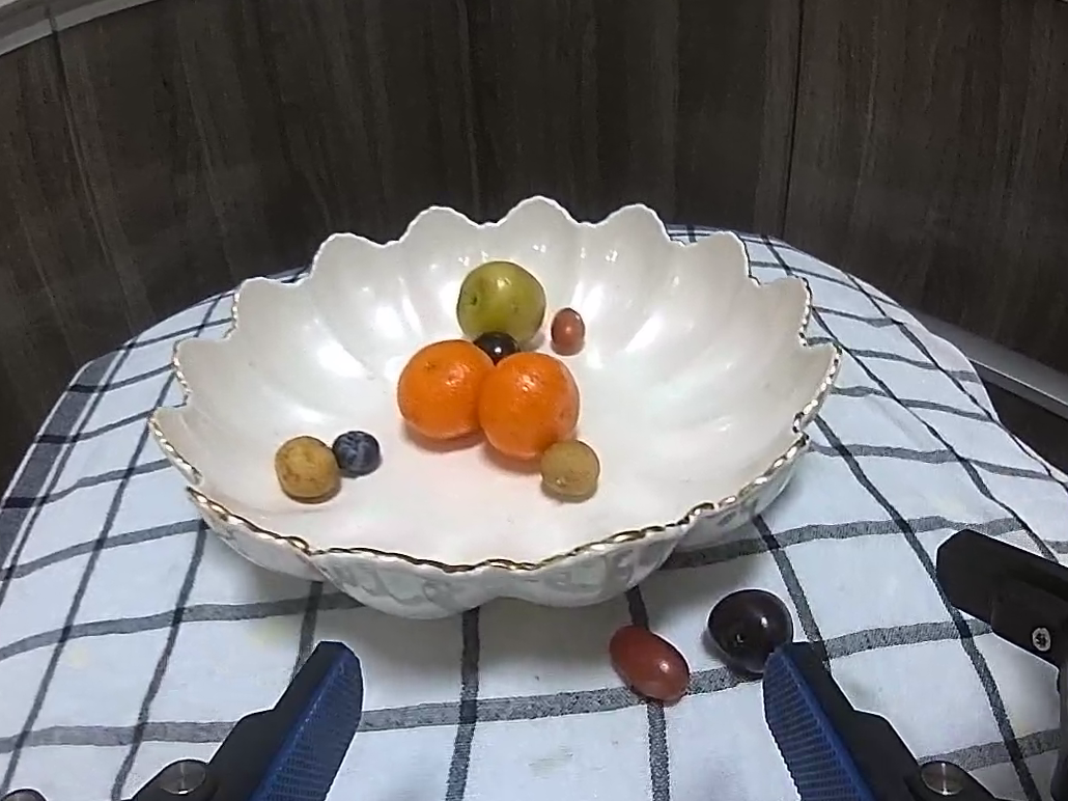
Q1. From what you can see, is the green fruit at <499, 297> narrow enough to fit between fingers opened to 9 cm?
A1. Yes.

Q2. Someone wants to drag the white scalloped bowl at <280, 356> to the red grape tomato at <647, 662>. Do they drag it right or left in the picture?
A2. Right.

Q3. Based on the photo, is the red grape tomato at <647, 662> narrow enough to grip with fingers that open to 4 cm?
A3. Yes.

Q4. In the image, to move the red grape tomato at <647, 662> to the white scalloped bowl at <280, 356>, is the direction down or up?
A4. Up.

Q5. Horizontally, relative to the white scalloped bowl at <280, 356>, is the dark plum left or right in the picture?
A5. Right.

